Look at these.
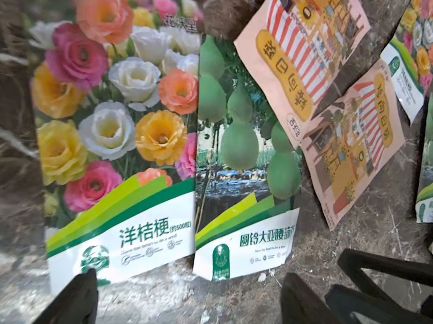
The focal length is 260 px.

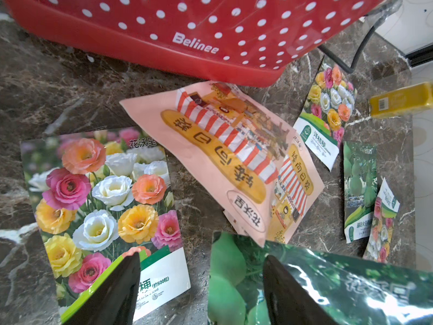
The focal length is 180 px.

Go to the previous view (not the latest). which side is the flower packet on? Left.
